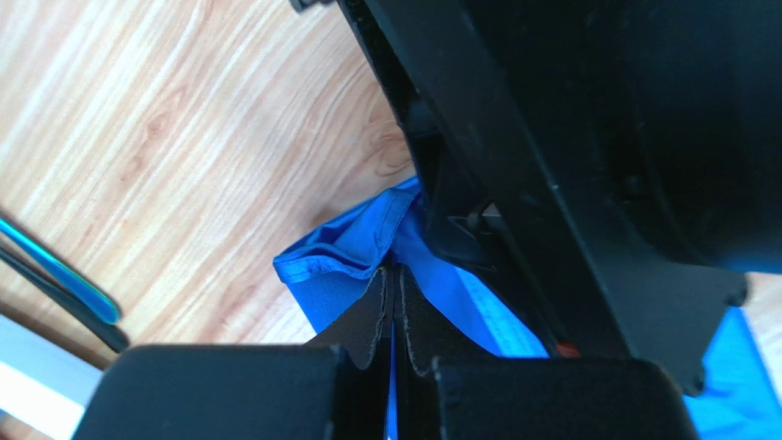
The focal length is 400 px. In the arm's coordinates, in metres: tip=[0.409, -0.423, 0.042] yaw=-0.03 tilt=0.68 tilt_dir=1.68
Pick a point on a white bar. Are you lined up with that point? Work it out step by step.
White bar: at (50, 381)
Where the gripper would land if lowered vertically: (401, 255)
Offset right in the picture ~ -0.161 m
Offset up in the picture ~ -0.061 m
Picture right, in the arm's axes = (cos(yaw), sin(yaw)) = (cos(-0.03), sin(-0.03)) = (1.000, -0.030)
Picture up, in the arm's axes = (-sin(yaw), cos(yaw)) = (0.030, 1.000)
Move = offset right * picture right + offset up * picture up = -0.161 * (1.000, -0.030) + (-0.061) * (0.030, 1.000) = (-0.163, -0.056) m
New position = tip + move = (0.409, -0.423) + (-0.163, -0.056) = (0.246, -0.479) m
Distance to move = sqrt((-0.163)**2 + (-0.056)**2) = 0.172 m
Lined up (within 0.02 m)? 0.172 >= 0.02, so no
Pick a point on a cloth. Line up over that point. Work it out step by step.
Cloth: at (327, 266)
Where the gripper would land if lowered vertically: (401, 255)
Offset right in the picture ~ -0.025 m
Offset up in the picture ~ 0.003 m
Picture right, in the arm's axes = (cos(yaw), sin(yaw)) = (cos(-0.03), sin(-0.03)) = (1.000, -0.030)
Picture up, in the arm's axes = (-sin(yaw), cos(yaw)) = (0.030, 1.000)
Move = offset right * picture right + offset up * picture up = -0.025 * (1.000, -0.030) + 0.003 * (0.030, 1.000) = (-0.025, 0.004) m
New position = tip + move = (0.409, -0.423) + (-0.025, 0.004) = (0.384, -0.419) m
Distance to move = sqrt((-0.025)**2 + 0.004**2) = 0.025 m
Lined up to begin with (within 0.02 m)? 0.025 >= 0.02, so no
